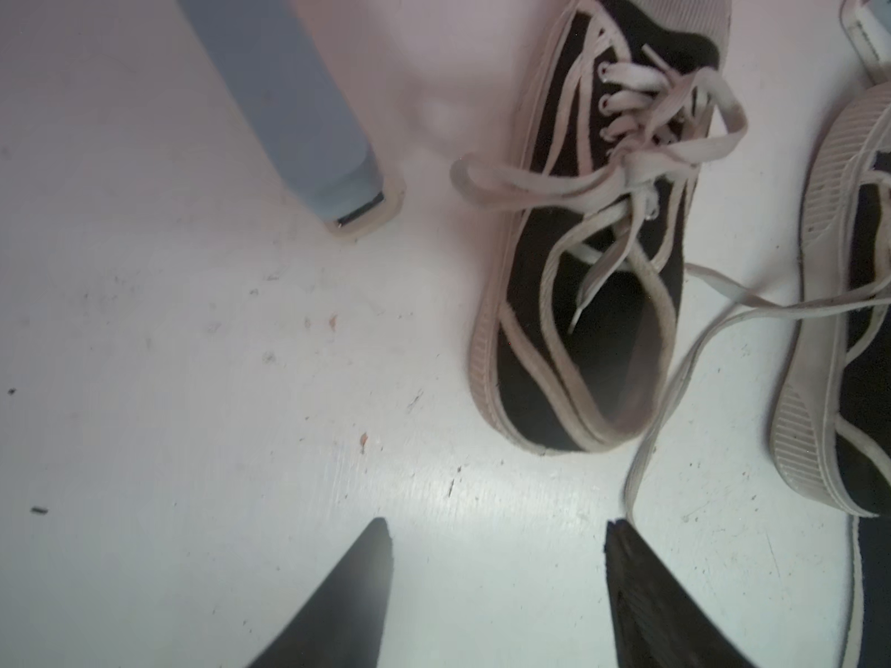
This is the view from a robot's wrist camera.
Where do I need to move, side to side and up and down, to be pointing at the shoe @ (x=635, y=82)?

6.4 centimeters to the right, 10.5 centimeters up.

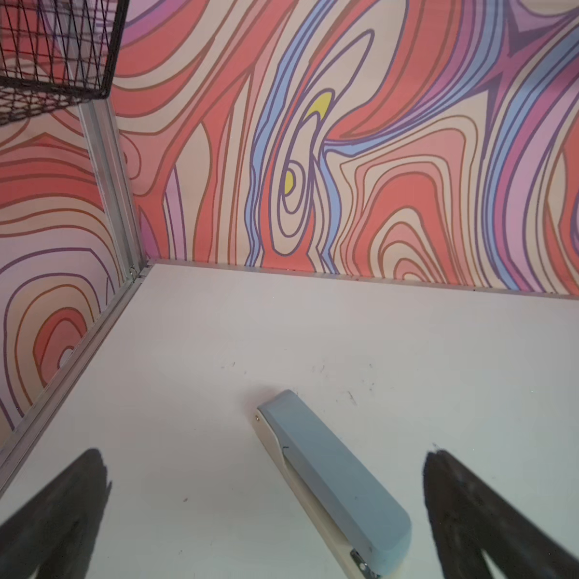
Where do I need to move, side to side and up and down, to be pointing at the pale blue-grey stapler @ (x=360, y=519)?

6.6 centimeters to the right, 13.5 centimeters down.

